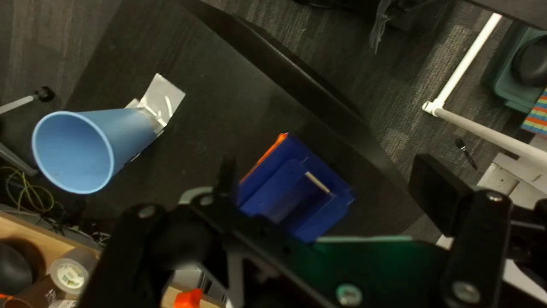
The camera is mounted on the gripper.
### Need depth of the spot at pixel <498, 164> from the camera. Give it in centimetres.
137.9 cm

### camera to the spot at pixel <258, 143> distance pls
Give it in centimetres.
41.0 cm

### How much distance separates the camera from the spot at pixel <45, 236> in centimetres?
89.9 cm

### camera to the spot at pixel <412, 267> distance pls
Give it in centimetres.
8.2 cm

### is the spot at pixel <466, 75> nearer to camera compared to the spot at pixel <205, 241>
no

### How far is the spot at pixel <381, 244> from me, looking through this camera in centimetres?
9.1 cm

